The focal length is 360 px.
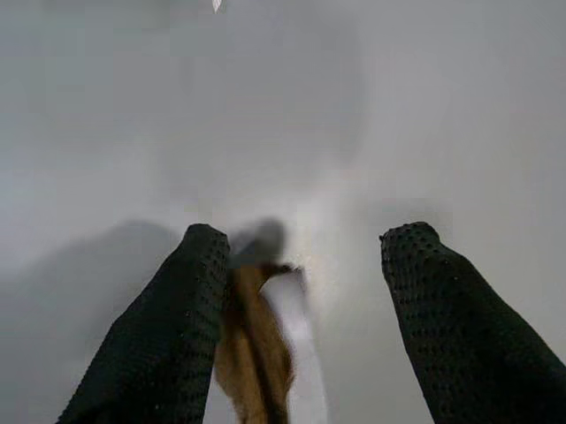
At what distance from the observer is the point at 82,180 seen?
4.07 inches

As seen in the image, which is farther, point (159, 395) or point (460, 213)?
point (460, 213)

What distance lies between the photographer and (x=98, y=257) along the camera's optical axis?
104mm

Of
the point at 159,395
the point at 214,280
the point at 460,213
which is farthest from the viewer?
the point at 460,213

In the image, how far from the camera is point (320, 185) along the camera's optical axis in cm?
12.4

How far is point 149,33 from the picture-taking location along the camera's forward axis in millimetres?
105

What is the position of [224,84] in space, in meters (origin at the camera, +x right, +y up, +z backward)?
(-0.019, 0.039, -0.113)

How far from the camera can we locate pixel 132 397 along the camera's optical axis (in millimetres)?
51

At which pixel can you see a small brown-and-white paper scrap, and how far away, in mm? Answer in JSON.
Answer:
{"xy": [257, 354], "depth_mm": 105}

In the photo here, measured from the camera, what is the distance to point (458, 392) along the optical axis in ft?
0.204

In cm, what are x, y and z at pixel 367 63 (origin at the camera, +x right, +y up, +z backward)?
(3.1, 5.3, -13.2)

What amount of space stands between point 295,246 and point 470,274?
0.061 meters

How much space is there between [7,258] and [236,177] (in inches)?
2.65

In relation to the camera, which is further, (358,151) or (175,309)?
(358,151)

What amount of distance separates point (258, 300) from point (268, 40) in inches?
3.35

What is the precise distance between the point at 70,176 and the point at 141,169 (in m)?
0.019

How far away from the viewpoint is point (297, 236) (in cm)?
12.4

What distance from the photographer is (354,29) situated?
0.131m
